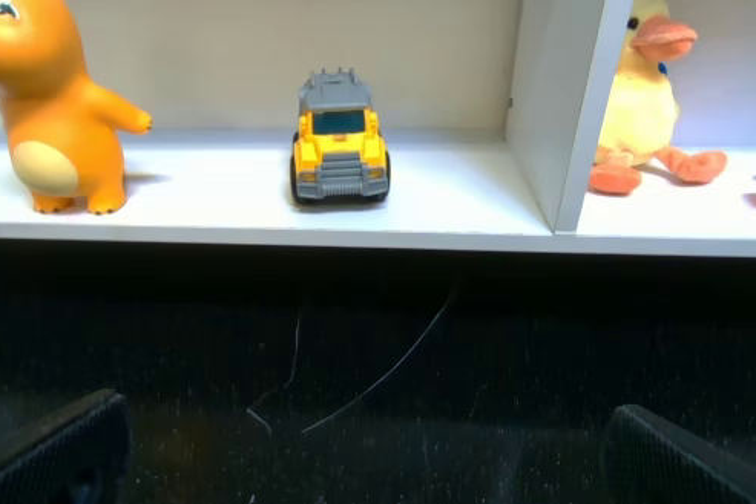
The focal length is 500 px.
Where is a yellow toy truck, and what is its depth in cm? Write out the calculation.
Position in the image: (339, 161)
Opposite edges: (293, 138), (380, 134)
Size in the image = sqrt((380 - 293)^2 + (138 - 134)^2) = 87 px
Physical size ≈ 5.5 cm
Distance = focal length * physical size / size in the image = 500 * 5.5 / 87 = 31.6 cm
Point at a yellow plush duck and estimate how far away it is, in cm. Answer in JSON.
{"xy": [643, 108], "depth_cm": 32.3}
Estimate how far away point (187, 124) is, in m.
0.478
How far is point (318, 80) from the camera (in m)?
0.325
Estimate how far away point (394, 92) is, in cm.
44.2
